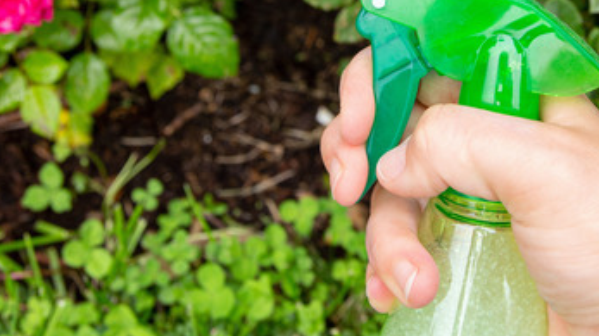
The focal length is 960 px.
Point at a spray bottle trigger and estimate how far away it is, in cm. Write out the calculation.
Pixel: (390, 83)
Endpoints: (368, 192), (392, 21)
Span in pixels = √((392 - 368)² + (192 - 21)²) = 173 px
Real span ≈ 6.7 cm
Depth = focal length × real span / span in pixels = 960 × 6.7 / 173 = 37.2 cm
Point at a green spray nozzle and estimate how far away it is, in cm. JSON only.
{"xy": [451, 31], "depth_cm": 33.8}
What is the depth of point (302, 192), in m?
0.650
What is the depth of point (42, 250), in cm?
61.6
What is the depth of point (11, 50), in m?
0.541
